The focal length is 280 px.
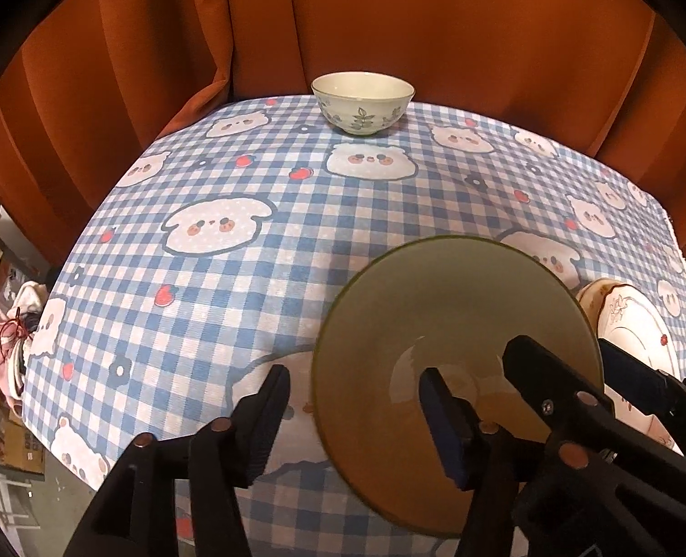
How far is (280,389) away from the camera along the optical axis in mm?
96

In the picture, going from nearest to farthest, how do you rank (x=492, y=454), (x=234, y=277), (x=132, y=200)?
1. (x=492, y=454)
2. (x=234, y=277)
3. (x=132, y=200)

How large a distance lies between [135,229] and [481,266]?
1.072 feet

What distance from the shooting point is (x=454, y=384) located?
0.472 ft

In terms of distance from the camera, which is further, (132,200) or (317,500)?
(132,200)

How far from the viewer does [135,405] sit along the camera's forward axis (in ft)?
0.497

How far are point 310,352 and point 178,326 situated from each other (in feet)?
0.351

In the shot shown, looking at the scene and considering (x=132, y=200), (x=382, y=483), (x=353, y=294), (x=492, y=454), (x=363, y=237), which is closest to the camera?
(x=492, y=454)

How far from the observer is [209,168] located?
0.297m

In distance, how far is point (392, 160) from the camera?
29.8cm

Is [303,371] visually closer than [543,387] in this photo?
No

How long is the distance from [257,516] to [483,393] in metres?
0.160

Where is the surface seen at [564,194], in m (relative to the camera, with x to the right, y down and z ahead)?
(0.318, -0.130, 0.300)

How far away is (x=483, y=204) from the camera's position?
0.264 meters

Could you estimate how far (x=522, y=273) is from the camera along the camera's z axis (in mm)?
113

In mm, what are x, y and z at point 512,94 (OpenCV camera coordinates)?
(292, -335, 347)

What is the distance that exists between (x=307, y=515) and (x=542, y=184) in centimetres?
44.8

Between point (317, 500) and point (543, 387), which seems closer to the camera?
point (543, 387)

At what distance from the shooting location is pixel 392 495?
0.076m

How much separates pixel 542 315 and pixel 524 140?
439 millimetres

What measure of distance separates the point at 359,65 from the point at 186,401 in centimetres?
49.7

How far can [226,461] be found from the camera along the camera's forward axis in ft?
0.192

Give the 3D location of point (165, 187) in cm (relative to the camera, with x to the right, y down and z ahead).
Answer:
(-21.9, -11.6, 28.3)
